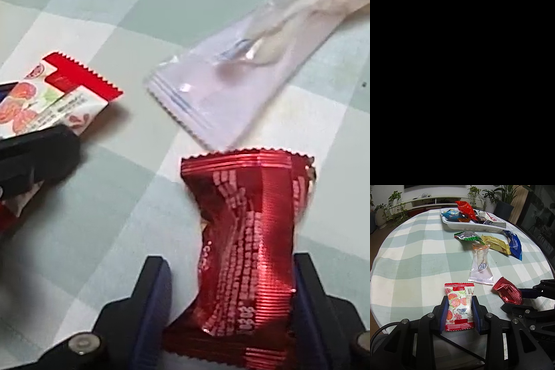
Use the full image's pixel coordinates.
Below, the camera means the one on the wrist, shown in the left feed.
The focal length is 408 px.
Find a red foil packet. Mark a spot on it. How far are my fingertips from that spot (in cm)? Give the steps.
Where the fingertips would meet: at (231, 274), depth ~ 12.9 cm
Red foil packet: at (248, 241), depth ~ 11.3 cm
Ahead = object depth - fingertip depth = 11.3 - 12.9 = -1.6 cm
Right of the fingertips ~ 0.5 cm
Down from the fingertips ~ -1.4 cm
Total distance = sqrt(ahead**2 + right**2 + down**2) = sqrt((-1.6)**2 + 0.5**2 + (-1.4)**2) = 2.2 cm
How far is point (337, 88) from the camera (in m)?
0.146
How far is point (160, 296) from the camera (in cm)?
10.3
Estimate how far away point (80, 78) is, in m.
0.144
